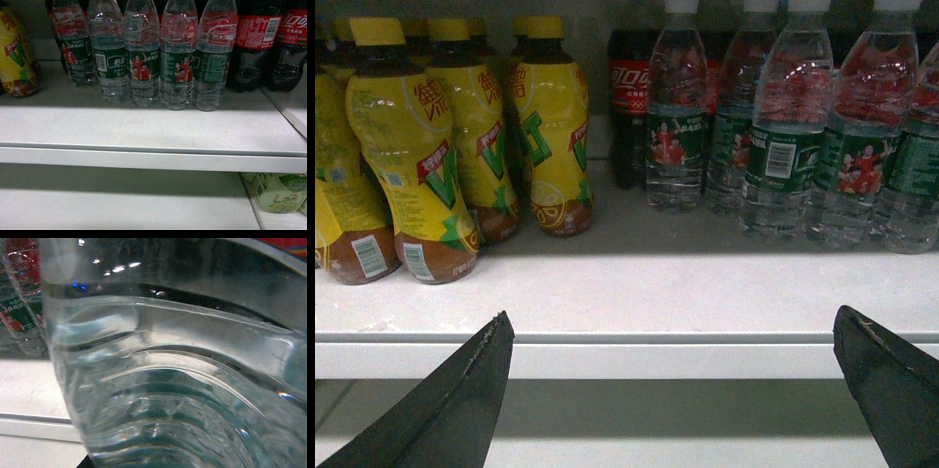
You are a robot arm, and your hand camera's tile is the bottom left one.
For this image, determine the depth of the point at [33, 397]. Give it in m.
0.314 meters.
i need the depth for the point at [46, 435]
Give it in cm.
29.4 centimeters.
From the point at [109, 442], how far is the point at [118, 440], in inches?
0.2 inches.
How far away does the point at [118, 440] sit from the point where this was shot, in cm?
8.6 centimeters.
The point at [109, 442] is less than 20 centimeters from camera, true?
Yes.
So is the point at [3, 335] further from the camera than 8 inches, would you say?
Yes.
